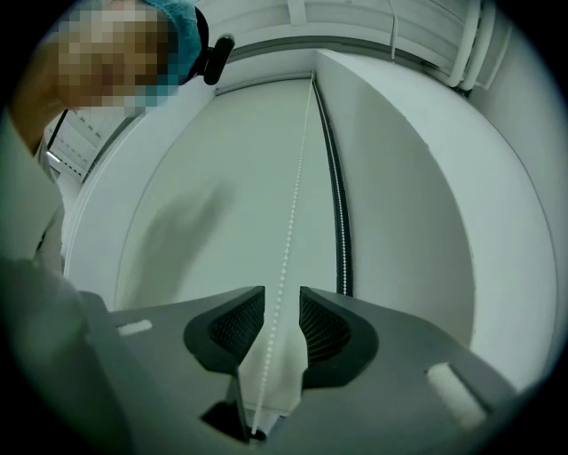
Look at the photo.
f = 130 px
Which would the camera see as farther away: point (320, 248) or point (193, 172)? point (193, 172)
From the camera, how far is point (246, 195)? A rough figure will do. ~13 inches
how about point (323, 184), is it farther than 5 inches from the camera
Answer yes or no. yes
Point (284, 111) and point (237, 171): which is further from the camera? point (284, 111)
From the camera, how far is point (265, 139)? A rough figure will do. ~16 inches
